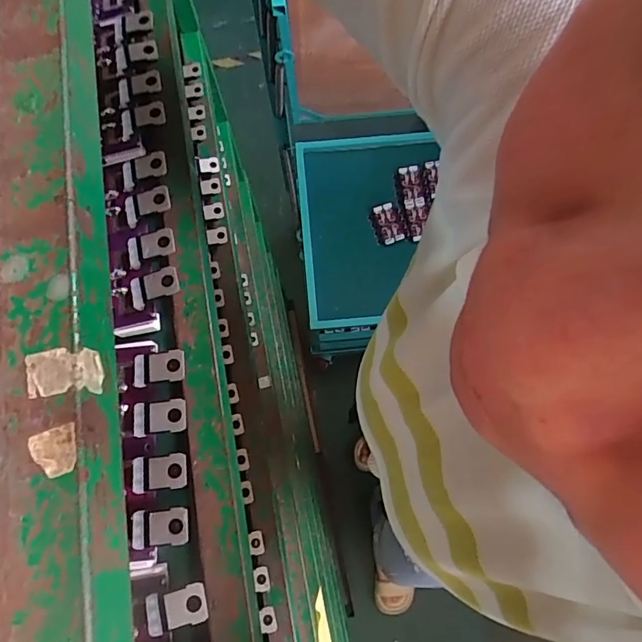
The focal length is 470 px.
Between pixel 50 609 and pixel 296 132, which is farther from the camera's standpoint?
pixel 296 132

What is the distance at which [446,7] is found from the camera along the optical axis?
0.189 metres

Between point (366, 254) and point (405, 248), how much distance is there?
0.099 meters

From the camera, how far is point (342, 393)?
1364mm

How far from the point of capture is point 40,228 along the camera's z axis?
0.116 m

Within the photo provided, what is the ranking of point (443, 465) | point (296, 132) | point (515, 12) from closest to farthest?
point (515, 12)
point (443, 465)
point (296, 132)

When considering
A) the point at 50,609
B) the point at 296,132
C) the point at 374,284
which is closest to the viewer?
the point at 50,609

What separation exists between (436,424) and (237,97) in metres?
1.568

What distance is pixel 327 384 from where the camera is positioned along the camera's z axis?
1370 millimetres

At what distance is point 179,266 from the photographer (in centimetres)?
26.8

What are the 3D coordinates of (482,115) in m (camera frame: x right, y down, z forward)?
(0.070, -0.090, 0.205)

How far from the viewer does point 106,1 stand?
1.050 feet

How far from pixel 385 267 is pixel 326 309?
0.191 m

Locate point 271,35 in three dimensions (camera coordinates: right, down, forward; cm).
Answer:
(-9.4, -54.1, 89.2)

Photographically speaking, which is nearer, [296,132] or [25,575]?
[25,575]

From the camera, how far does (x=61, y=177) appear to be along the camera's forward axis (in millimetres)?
120

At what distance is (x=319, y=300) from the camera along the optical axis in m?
1.166

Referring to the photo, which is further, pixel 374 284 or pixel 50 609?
pixel 374 284

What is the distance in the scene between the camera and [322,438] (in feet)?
4.334

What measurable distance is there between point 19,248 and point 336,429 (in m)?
1.272

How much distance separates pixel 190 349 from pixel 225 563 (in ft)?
0.346

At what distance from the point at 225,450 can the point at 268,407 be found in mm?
274

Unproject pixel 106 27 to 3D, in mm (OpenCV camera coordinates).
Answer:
(-143, -196, 313)
